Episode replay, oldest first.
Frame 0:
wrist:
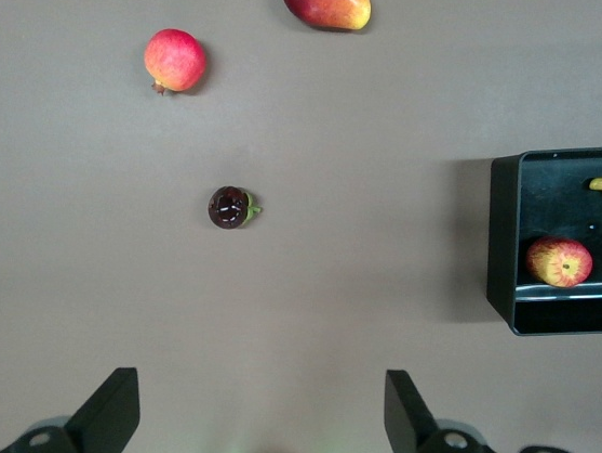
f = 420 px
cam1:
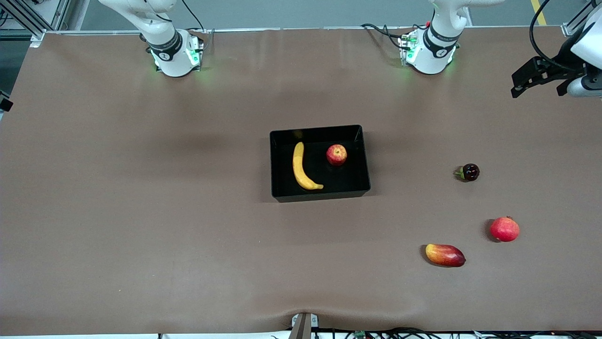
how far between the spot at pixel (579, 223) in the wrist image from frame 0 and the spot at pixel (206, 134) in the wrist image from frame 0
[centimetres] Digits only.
57.3
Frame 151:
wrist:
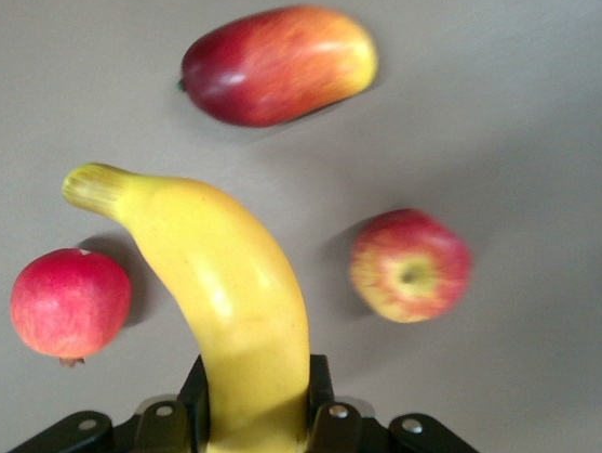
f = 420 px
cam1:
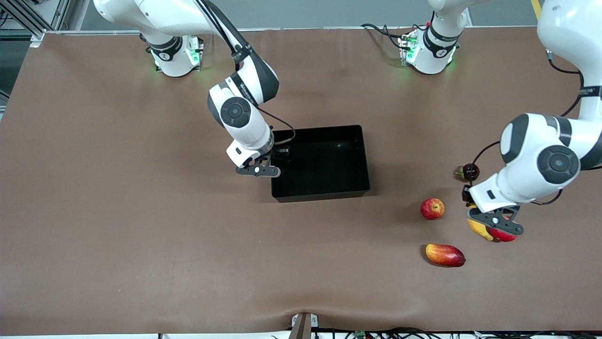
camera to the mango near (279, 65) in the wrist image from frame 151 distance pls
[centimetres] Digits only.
24.6
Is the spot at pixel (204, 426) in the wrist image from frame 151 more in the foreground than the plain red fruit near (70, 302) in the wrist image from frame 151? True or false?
True
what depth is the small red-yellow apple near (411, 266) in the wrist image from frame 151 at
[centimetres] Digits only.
25.3
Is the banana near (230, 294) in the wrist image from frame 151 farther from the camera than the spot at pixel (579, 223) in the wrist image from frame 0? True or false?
False
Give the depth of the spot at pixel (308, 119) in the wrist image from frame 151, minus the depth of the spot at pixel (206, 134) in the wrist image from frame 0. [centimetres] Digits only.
-32.1
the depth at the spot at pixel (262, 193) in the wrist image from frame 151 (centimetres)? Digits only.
31.4
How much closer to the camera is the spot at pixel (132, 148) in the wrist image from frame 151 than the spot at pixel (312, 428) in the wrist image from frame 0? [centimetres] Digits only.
38.6
